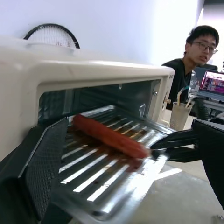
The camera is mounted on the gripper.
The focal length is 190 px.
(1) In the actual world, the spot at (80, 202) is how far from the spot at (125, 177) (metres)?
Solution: 0.06
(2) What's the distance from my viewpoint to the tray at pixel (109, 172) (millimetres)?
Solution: 180
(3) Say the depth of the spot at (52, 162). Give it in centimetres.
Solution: 8
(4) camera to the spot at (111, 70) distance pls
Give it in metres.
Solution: 0.16
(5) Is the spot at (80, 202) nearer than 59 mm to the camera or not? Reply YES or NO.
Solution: NO.
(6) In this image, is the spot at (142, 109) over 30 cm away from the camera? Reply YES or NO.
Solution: YES.
